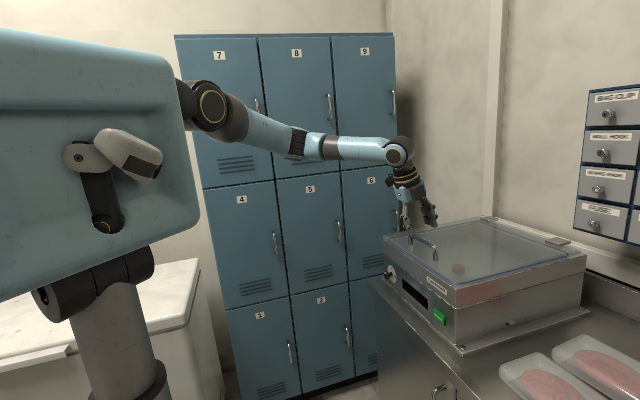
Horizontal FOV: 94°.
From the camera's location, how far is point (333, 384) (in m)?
1.67

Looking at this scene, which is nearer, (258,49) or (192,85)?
(192,85)

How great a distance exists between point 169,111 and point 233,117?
17.4 centimetres

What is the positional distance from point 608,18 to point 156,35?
5.533 ft

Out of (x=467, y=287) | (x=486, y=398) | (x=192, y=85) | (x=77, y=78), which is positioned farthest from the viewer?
(x=467, y=287)

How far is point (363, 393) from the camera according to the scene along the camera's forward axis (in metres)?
1.65

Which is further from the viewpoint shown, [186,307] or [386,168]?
[386,168]

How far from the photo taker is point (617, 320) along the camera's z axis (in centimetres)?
78.7

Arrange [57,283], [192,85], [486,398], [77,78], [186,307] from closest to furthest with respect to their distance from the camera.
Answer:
[77,78]
[57,283]
[192,85]
[486,398]
[186,307]

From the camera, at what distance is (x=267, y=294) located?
1385mm

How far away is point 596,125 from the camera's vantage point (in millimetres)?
660

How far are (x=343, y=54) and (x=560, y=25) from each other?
72.4 centimetres

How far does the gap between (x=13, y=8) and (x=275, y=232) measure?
1.46m

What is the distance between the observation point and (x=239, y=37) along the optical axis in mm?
1154

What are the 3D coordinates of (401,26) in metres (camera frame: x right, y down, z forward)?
(0.433, -0.923, 1.587)

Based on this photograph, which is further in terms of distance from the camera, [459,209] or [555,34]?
[459,209]

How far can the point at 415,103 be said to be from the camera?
157.1cm

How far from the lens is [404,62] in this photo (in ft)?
5.28

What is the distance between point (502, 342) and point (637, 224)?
1.260 feet

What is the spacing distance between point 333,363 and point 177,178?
4.677ft

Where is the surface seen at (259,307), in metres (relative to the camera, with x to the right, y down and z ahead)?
(-0.281, 0.500, 1.387)

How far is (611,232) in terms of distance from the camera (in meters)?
0.66

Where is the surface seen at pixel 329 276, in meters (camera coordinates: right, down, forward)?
(0.046, 0.373, 1.455)
